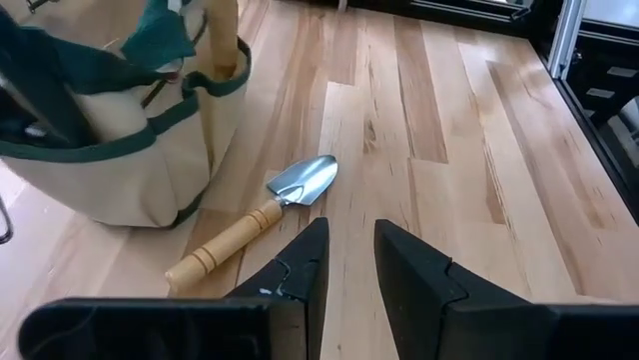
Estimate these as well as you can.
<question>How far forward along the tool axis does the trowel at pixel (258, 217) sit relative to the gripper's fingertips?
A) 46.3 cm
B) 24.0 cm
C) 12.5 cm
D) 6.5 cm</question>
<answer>C) 12.5 cm</answer>
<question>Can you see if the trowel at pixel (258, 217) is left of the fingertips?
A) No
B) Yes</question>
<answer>B) Yes</answer>
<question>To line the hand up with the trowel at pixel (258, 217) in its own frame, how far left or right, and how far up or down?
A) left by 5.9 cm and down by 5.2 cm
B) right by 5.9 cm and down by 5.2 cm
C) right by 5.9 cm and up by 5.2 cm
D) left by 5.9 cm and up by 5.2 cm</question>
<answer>A) left by 5.9 cm and down by 5.2 cm</answer>
